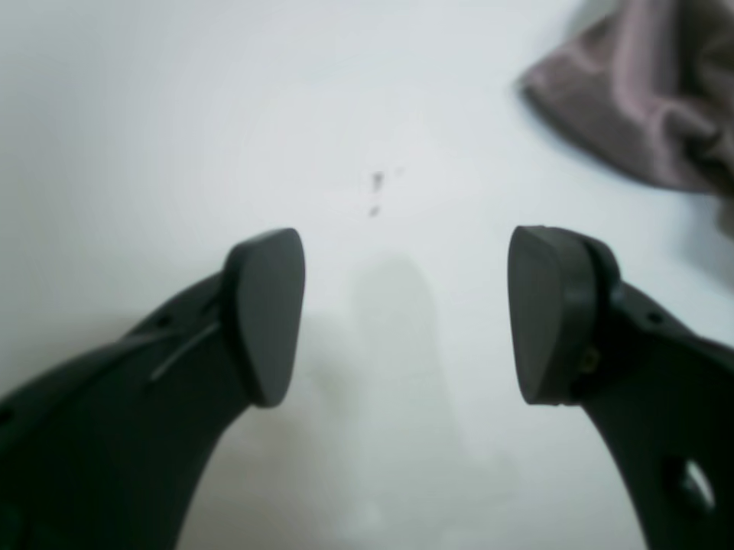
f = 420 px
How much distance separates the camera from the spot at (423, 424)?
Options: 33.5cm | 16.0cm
16.0cm
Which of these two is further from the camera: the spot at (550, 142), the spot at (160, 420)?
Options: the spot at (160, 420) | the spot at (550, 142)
the spot at (550, 142)
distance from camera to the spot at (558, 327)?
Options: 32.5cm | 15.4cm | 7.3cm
7.3cm
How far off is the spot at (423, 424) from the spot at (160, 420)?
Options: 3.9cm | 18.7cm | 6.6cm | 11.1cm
11.1cm
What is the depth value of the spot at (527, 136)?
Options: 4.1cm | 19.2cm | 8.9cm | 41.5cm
19.2cm
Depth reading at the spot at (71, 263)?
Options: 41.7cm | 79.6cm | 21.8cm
21.8cm
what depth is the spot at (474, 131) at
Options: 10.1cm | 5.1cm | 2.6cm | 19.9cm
19.9cm
